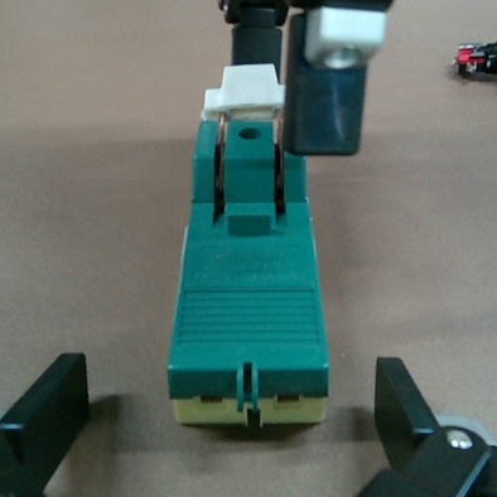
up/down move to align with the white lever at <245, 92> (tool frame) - up: 0.10 metres
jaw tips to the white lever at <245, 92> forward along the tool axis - 0.04 metres
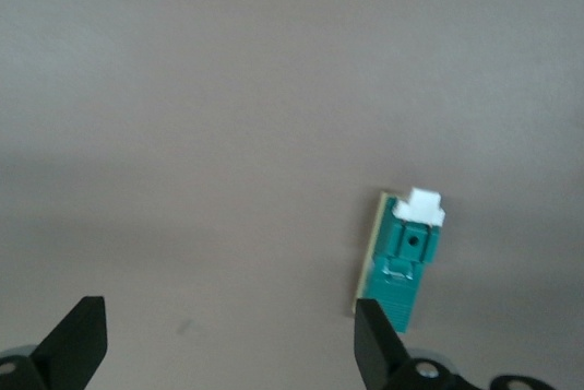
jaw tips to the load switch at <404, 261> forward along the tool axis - 0.21 metres
